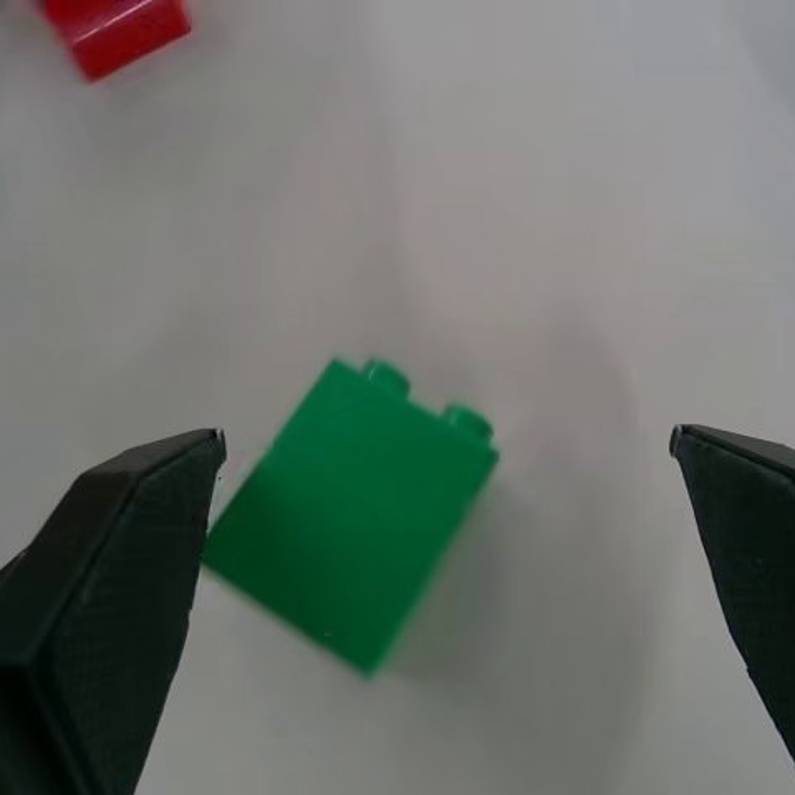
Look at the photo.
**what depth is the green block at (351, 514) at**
0.100 metres.

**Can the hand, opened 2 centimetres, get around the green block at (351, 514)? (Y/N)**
N.

